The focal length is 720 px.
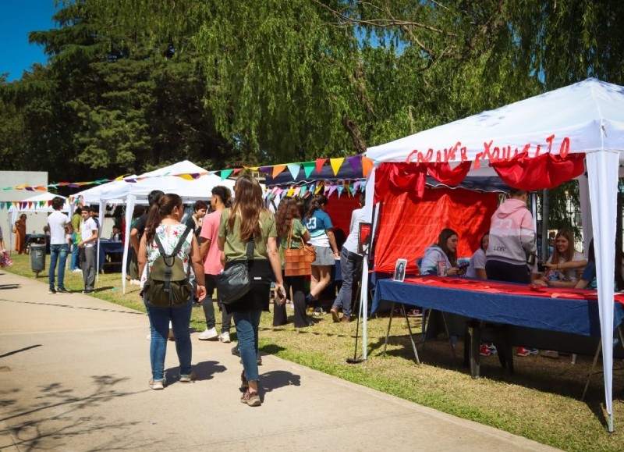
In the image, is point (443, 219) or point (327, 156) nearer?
point (443, 219)

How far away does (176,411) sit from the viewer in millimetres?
5895

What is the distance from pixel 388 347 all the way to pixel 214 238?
252cm

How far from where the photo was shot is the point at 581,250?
51.5 feet

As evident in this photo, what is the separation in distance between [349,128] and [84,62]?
3217cm

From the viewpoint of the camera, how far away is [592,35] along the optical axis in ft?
29.9

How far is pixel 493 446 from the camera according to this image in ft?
16.4

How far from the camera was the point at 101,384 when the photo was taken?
682 centimetres

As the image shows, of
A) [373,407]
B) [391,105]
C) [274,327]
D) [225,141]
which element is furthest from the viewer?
[225,141]

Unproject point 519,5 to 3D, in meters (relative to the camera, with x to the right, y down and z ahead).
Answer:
(2.91, -3.09, 10.12)

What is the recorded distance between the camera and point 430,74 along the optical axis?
1596cm

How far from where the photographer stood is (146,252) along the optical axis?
23.4ft

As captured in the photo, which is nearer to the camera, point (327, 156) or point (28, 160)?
point (327, 156)

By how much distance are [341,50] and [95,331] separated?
8905 millimetres

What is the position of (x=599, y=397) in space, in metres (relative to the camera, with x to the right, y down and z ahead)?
(2.58, 1.54, 6.48)

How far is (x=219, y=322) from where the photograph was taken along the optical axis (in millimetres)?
11000

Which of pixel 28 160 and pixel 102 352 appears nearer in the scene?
pixel 102 352

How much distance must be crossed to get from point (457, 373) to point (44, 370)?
4.27 metres

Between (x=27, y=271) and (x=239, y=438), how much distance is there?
19.8 metres

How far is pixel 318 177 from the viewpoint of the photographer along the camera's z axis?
1328 centimetres

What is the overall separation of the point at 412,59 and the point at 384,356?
9734mm

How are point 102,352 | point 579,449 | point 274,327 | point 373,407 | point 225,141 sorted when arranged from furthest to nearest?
point 225,141 > point 274,327 > point 102,352 > point 373,407 > point 579,449

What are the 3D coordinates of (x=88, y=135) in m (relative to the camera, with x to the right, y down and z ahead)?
(-13.34, -5.40, 43.16)
